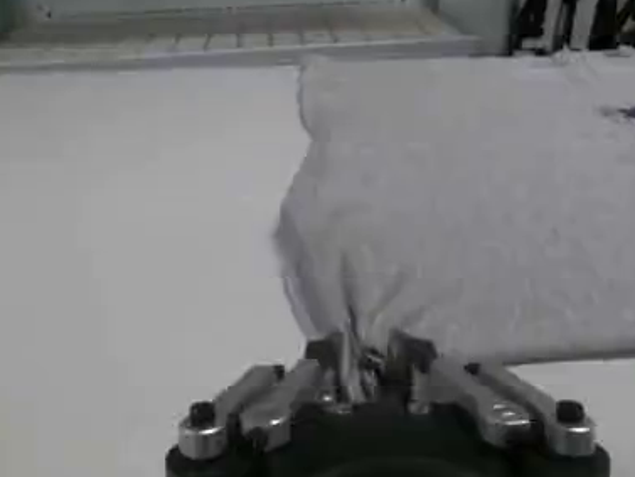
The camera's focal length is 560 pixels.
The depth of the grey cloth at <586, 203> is 32.5 cm.
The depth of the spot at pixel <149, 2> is 122.8 cm.
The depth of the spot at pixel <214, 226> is 32.7 cm.
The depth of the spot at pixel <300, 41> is 101.5 cm.
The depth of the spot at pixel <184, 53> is 95.4 cm.
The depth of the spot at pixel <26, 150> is 42.9 cm.
